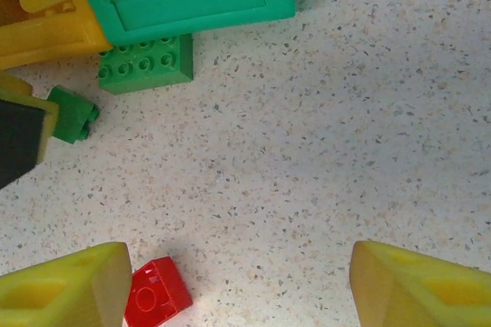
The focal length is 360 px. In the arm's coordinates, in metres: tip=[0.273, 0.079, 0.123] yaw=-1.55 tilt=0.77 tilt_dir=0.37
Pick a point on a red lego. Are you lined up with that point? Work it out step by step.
Red lego: pixel (156, 297)
Spot straight below the gripper: (304, 238)
Offset right in the picture ~ -0.079 m
Offset up in the picture ~ -0.031 m
Picture right, in the arm's axes = (cos(yaw), sin(yaw)) = (cos(-1.55), sin(-1.55)) = (0.021, -1.000)
Picture up, in the arm's axes = (-sin(yaw), cos(yaw)) = (1.000, 0.021)
Move = offset right * picture right + offset up * picture up = -0.079 * (0.021, -1.000) + (-0.031) * (1.000, 0.021) = (-0.033, 0.078) m
Target = tip + move = (0.273, 0.079) + (-0.033, 0.078) = (0.240, 0.157) m
Distance to move = sqrt((-0.033)**2 + 0.078**2) = 0.085 m
Lined up (within 0.02 m)? 0.085 >= 0.02, so no
